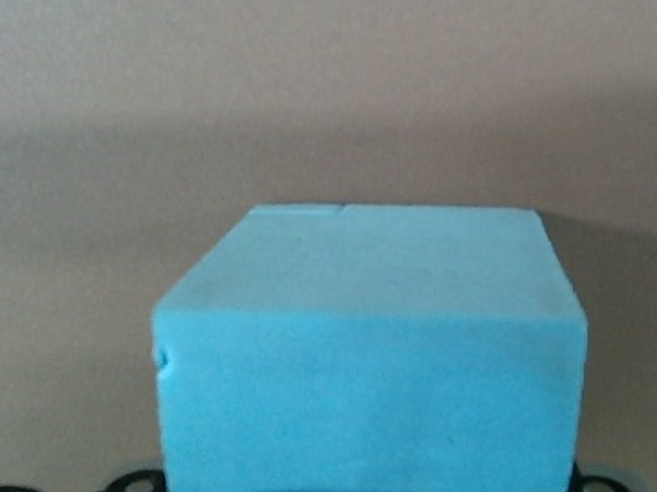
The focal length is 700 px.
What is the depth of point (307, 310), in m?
0.097
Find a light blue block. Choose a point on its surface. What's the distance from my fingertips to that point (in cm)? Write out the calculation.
Where the fingertips would meet: pixel (388, 445), depth: about 16.4 cm
Light blue block: pixel (357, 353), depth: about 9.8 cm
Forward = object depth - fingertip depth = 9.8 - 16.4 = -6.6 cm
Right of the fingertips: about 0.0 cm
Down from the fingertips: about -3.8 cm
Distance = sqrt(forward^2 + right^2 + down^2) = sqrt((-6.6)^2 + 0.0^2 + (-3.8)^2) = 7.6 cm
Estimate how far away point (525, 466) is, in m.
0.103
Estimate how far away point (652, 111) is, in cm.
14.4
